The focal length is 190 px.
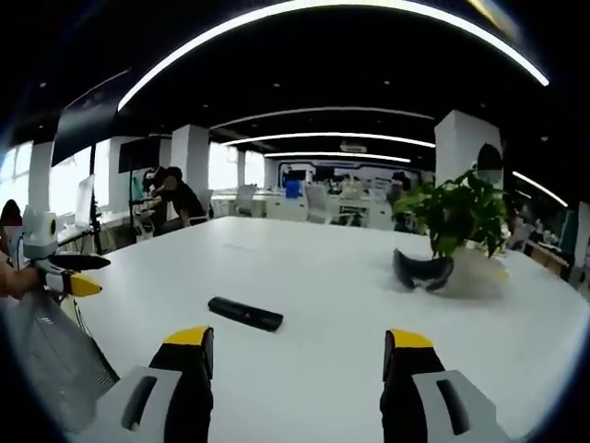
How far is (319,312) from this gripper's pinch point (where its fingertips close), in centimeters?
24.0

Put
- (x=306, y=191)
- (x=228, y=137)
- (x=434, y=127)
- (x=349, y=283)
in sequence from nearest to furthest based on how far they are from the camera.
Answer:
(x=349, y=283), (x=306, y=191), (x=434, y=127), (x=228, y=137)

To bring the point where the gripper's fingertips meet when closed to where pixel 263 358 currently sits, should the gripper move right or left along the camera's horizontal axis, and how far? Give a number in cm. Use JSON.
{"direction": "left", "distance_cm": 5.7}

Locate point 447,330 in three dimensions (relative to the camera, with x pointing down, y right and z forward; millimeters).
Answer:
(177, 283, 248)

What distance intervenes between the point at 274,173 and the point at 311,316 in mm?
4884

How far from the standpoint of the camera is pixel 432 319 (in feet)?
0.948

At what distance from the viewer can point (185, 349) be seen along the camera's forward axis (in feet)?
0.236

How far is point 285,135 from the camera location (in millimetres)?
4347

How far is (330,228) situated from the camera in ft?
3.467

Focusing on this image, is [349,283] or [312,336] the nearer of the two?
[312,336]

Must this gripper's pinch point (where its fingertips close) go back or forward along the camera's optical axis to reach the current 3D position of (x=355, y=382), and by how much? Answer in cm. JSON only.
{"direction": "forward", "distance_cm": 6.1}

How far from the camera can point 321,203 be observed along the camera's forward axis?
2238 mm

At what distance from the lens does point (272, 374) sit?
0.678ft

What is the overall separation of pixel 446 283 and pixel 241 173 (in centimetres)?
514.4

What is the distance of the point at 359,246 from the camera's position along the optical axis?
74.5 centimetres

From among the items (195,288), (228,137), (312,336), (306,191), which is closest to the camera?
(312,336)

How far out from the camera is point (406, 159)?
13.246 ft

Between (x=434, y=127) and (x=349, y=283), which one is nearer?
(x=349, y=283)

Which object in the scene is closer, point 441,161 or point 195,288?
point 195,288

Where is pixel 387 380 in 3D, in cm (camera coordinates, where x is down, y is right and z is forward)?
(6.9, 4.4, 6.7)

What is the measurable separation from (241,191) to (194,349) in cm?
313.0

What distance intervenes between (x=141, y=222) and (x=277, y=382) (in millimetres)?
2402

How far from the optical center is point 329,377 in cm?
20.1

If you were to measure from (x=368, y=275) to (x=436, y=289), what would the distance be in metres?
0.197

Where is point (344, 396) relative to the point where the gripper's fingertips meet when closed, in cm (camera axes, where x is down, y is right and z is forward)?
(13.6, 4.7, 4.1)

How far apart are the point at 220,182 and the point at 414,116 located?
475.9 centimetres

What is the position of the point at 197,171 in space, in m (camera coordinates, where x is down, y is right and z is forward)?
(-1.389, -2.095, 3.642)
